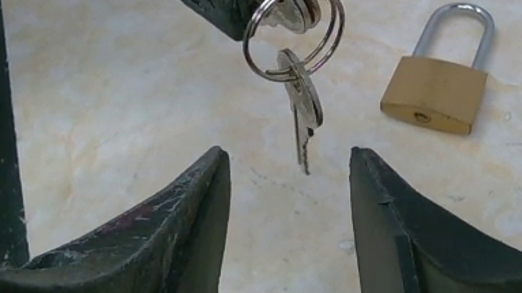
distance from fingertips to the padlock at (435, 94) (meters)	0.19
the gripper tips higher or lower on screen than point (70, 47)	lower
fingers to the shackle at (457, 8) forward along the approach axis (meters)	0.22
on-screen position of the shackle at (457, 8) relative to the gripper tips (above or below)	above
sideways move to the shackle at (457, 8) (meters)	0.12 right
